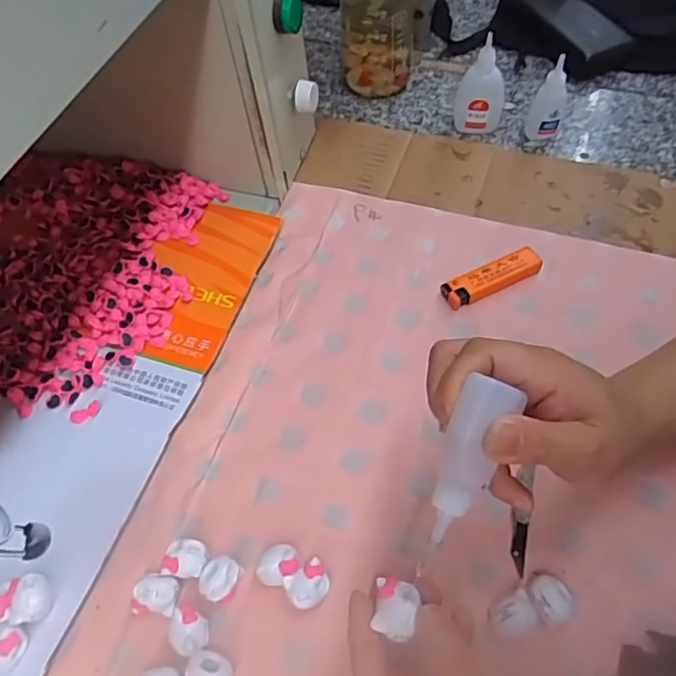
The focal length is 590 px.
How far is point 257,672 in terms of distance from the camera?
1.071 ft

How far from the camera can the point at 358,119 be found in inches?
23.57

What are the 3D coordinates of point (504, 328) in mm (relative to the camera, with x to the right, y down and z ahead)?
(128, -7, 451)

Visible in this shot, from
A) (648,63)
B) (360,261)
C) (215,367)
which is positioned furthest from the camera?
(648,63)

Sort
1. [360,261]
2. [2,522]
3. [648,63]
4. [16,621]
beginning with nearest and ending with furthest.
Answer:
[16,621]
[2,522]
[360,261]
[648,63]

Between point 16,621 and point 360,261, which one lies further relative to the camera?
point 360,261

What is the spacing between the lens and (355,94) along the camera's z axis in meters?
0.619

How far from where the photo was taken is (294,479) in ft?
1.274

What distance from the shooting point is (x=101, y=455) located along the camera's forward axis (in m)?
0.395

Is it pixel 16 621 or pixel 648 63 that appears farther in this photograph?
pixel 648 63

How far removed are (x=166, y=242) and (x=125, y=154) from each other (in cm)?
10.1

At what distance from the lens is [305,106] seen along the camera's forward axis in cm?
49.4

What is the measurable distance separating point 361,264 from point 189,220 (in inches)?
6.02

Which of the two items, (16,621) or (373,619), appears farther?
(16,621)

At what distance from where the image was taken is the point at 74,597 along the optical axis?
0.343 meters

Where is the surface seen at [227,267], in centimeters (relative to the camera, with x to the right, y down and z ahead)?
(-8.9, -5.7, 47.3)

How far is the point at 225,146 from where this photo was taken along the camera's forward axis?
501mm

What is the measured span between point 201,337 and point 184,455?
3.54 inches

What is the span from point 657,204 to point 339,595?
404 mm

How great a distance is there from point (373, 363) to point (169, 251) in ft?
0.642

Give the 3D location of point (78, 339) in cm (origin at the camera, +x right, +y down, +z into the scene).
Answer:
(-19.7, 0.1, 44.4)

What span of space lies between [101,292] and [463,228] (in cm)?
30.1

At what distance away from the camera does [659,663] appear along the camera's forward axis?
308 millimetres
